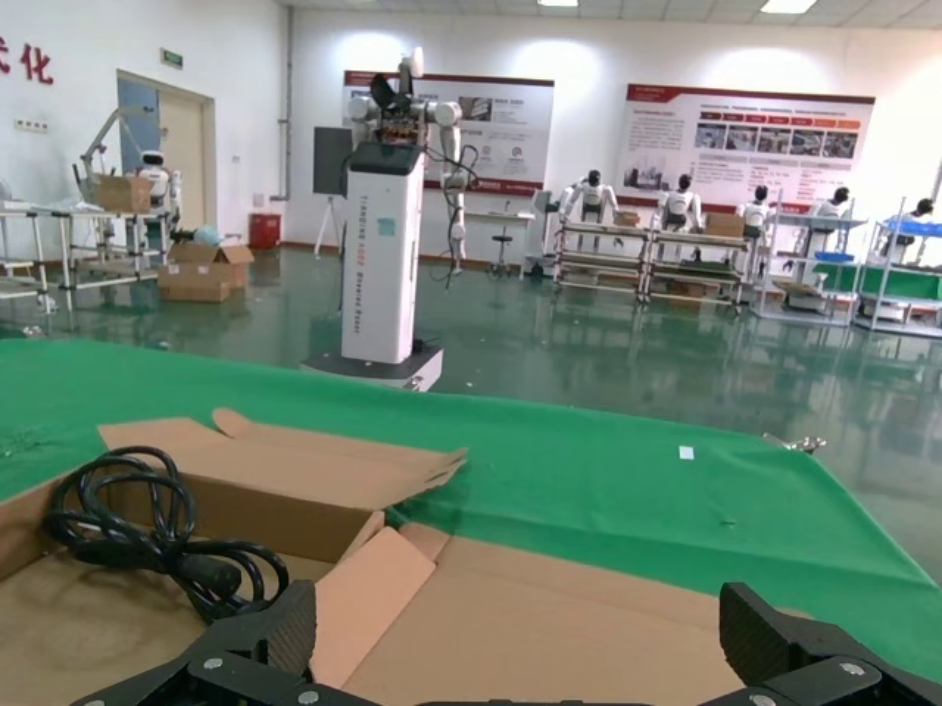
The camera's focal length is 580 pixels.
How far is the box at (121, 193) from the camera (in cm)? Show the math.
Physical size: about 27.7 cm
Opposite edges: (120, 212), (122, 177)
Size in the image = sqrt((122 - 120)^2 + (212 - 177)^2) = 35 px
Depth = focal length * physical size / size in the image = 580 * 27.7 / 35 = 459.0 cm
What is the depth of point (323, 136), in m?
6.499
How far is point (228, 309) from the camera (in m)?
4.511
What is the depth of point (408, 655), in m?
0.334
